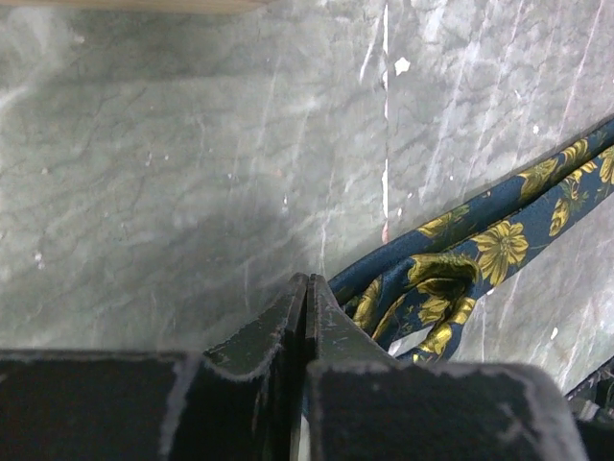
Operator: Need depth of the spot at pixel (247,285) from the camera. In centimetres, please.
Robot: 14.8
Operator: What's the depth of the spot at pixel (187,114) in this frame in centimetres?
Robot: 12.5
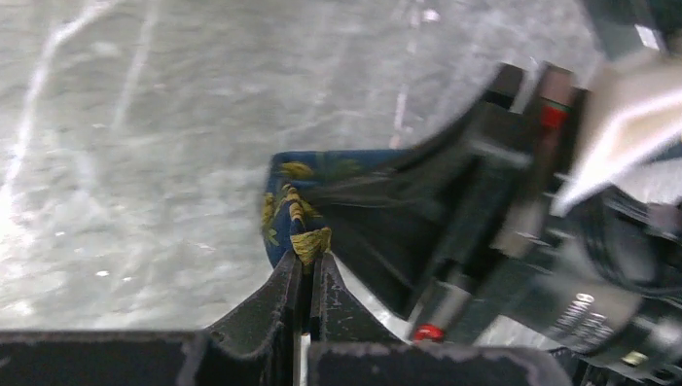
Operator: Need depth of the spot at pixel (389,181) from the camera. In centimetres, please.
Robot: 16.1
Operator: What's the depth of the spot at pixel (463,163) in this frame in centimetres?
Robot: 12.3
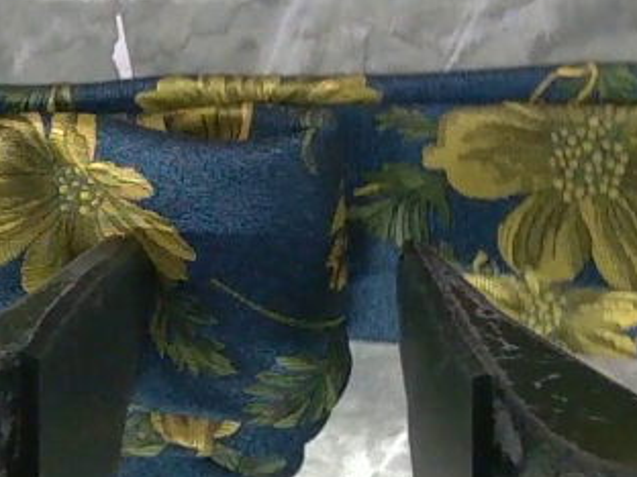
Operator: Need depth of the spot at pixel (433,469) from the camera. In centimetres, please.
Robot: 12.3
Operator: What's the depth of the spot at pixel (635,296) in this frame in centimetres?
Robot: 15.1
